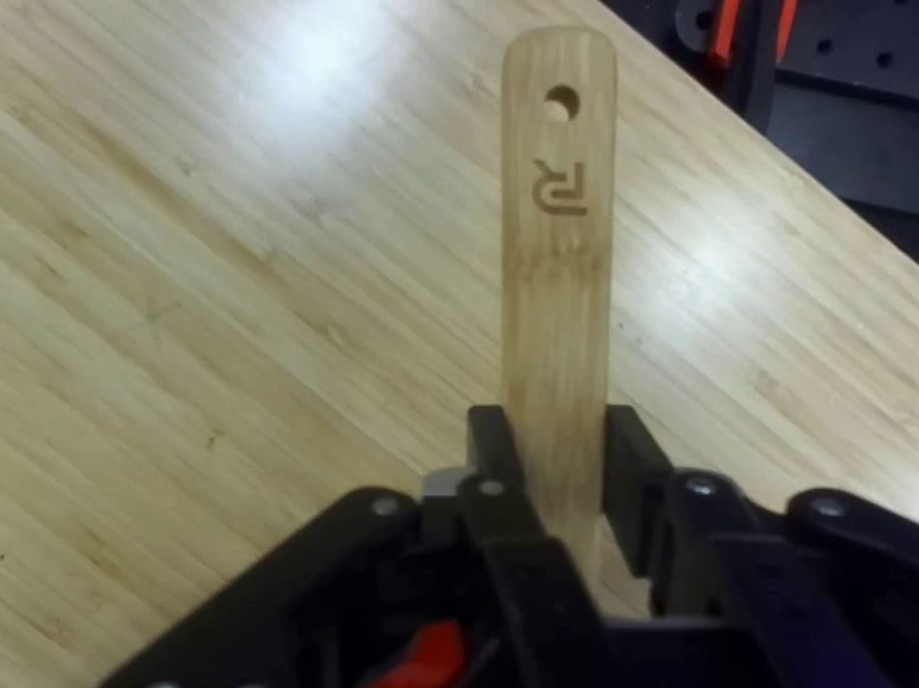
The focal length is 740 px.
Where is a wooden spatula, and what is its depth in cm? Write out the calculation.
Location: (557, 67)
Opposite edges: (503, 305), (609, 306)
Apparent span = sqrt((609 - 503)**2 + (306 - 305)**2) = 106 px
Actual span ~ 2.2 cm
Distance from the camera = focal length * actual span / apparent span = 740 * 2.2 / 106 = 15.4 cm
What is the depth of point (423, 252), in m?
0.243
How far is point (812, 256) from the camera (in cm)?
24.0
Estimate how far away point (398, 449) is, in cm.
24.9
